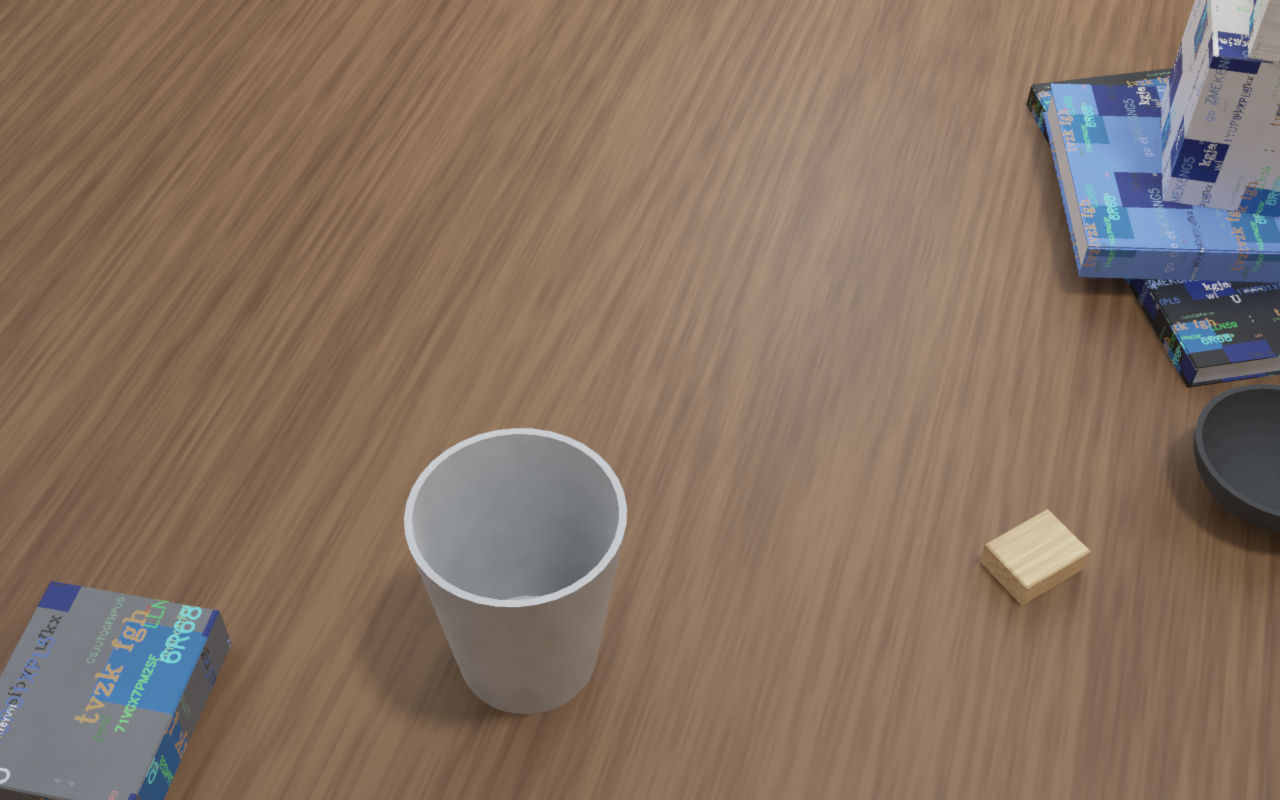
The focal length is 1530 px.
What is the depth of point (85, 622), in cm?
64.9
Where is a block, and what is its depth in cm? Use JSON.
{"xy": [1034, 556], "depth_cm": 69.2}
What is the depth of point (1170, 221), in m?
0.807
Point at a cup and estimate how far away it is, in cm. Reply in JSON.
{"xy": [519, 547], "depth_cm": 66.7}
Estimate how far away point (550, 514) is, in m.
0.651
